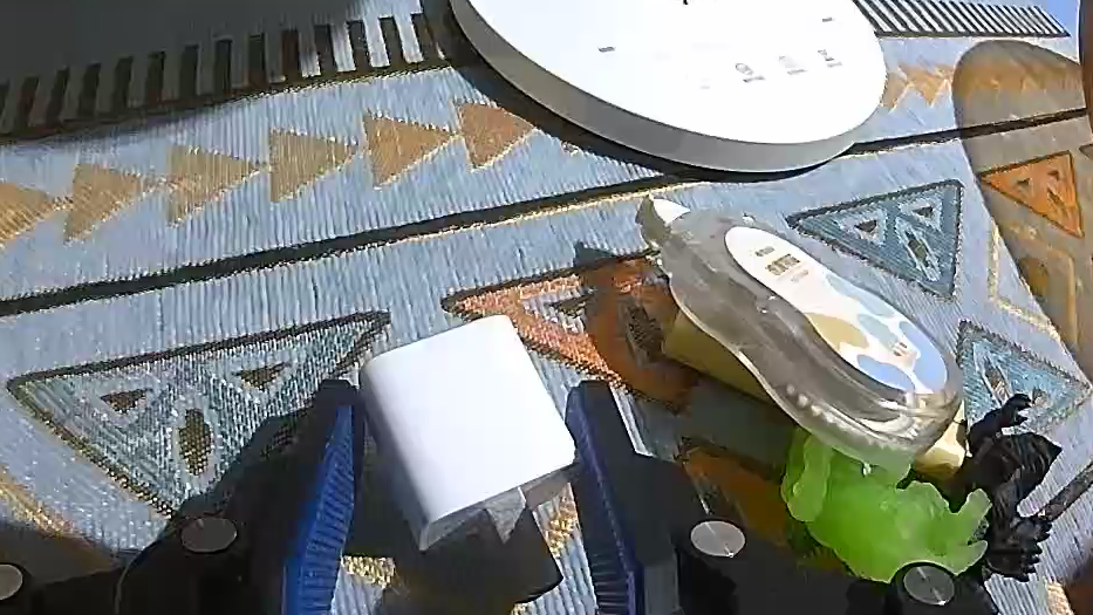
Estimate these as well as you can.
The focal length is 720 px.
From the viewpoint of this photo, the white charger cube is 0.103 meters away.
The estimated width of the white charger cube is 0.027 meters.
For the white desk lamp versus the green toy, closer to the camera is the green toy.
